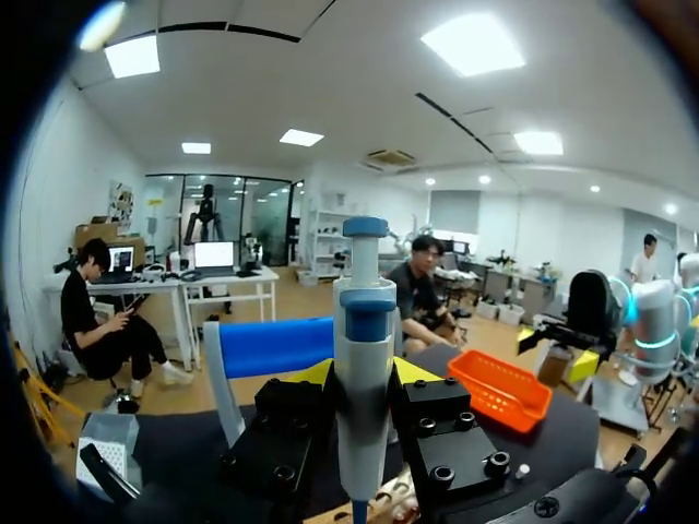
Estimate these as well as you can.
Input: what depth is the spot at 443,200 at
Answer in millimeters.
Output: 5895 mm
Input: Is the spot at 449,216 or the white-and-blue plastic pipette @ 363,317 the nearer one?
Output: The white-and-blue plastic pipette @ 363,317
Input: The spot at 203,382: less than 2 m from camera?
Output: Yes
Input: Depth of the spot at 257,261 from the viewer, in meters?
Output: 1.72 m
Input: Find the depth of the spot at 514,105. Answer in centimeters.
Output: 143 cm
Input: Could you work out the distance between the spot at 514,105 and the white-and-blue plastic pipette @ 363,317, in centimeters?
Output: 263 cm
